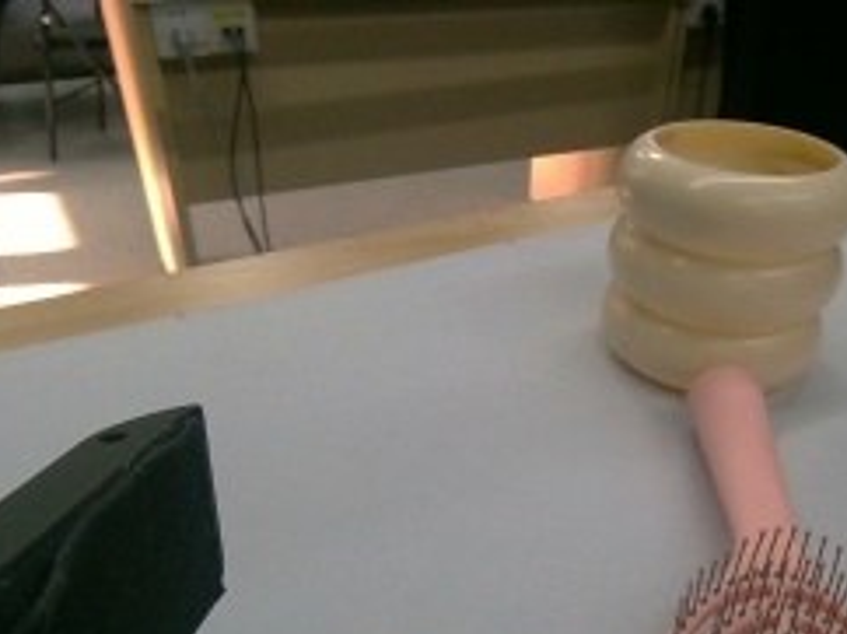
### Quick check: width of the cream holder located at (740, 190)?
It's about 97 mm across.

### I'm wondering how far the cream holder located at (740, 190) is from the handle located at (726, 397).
Approximately 79 mm.

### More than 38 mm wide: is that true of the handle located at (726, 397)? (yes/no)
no

